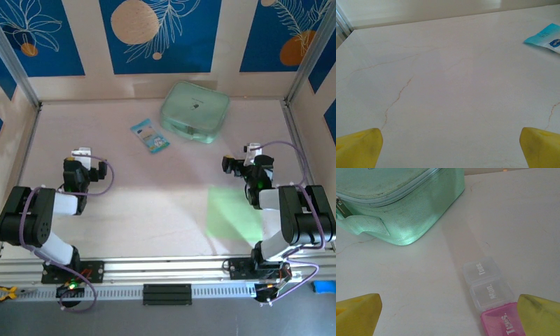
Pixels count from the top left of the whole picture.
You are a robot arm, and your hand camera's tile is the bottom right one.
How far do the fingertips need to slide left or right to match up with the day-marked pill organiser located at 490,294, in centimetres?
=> Roughly 4.2 centimetres to the right.
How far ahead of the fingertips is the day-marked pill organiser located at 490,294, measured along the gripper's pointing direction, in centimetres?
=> Around 3.8 centimetres to go.
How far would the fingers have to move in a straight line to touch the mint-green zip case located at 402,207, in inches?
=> I estimate 5.5 inches.
